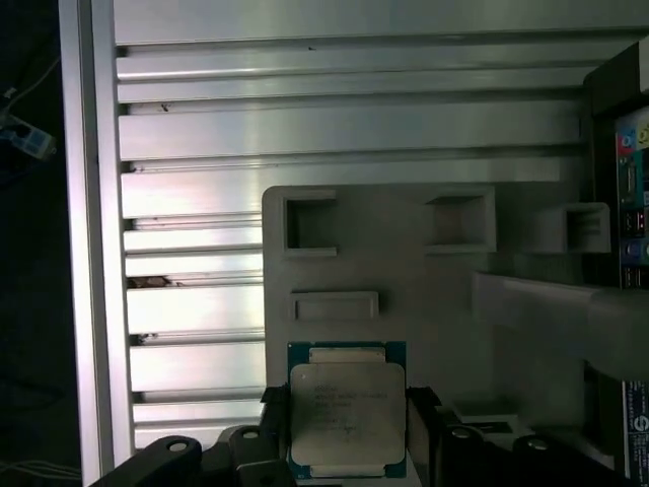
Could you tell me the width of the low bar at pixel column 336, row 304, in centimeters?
1.7 cm
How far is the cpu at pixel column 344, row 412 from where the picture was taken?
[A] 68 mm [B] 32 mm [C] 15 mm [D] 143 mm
D
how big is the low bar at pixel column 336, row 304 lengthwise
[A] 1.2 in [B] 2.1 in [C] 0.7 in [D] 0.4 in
B
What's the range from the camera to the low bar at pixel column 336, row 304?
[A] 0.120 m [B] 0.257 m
B
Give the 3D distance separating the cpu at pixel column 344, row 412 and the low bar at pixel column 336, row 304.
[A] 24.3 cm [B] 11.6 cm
B
